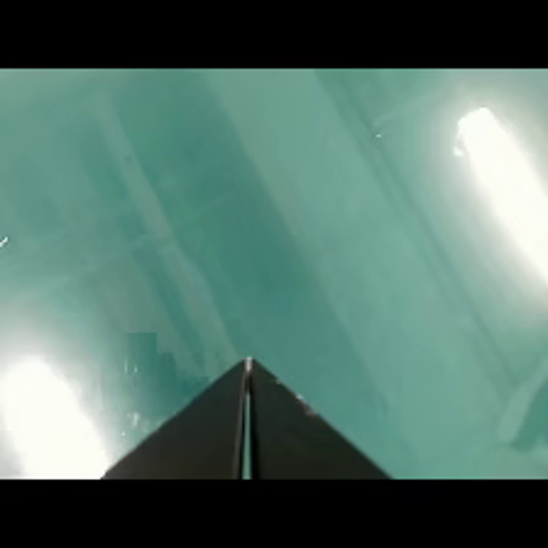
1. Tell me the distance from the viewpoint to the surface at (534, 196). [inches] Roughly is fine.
19
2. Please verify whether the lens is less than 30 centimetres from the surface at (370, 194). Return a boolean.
False
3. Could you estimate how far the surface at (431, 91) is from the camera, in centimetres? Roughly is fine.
47
